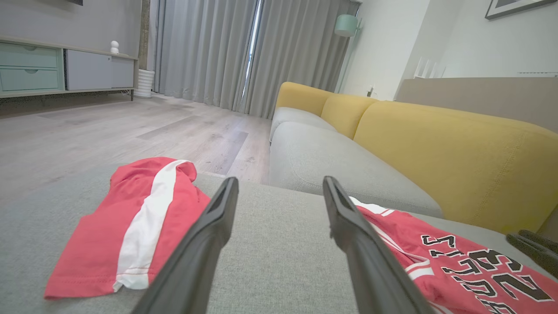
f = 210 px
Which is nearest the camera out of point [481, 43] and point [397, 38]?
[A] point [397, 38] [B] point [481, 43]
B
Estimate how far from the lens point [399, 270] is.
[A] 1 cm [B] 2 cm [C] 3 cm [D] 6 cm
D
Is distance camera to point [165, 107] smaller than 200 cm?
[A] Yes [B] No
B
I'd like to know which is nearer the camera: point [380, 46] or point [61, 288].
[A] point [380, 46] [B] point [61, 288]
B
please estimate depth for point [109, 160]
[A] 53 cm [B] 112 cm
B
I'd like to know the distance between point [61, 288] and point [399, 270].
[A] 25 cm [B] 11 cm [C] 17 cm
A
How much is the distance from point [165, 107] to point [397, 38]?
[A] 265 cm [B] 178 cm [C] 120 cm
A
